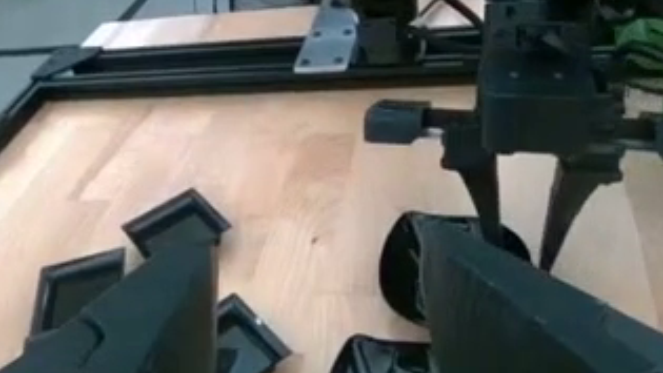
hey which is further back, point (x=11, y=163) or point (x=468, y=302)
point (x=11, y=163)
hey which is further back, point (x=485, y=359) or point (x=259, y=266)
point (x=259, y=266)
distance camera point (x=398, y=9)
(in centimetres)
58.6 cm
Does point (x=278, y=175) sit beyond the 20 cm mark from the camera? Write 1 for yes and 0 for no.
1
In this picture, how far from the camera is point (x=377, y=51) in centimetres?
60.4 cm
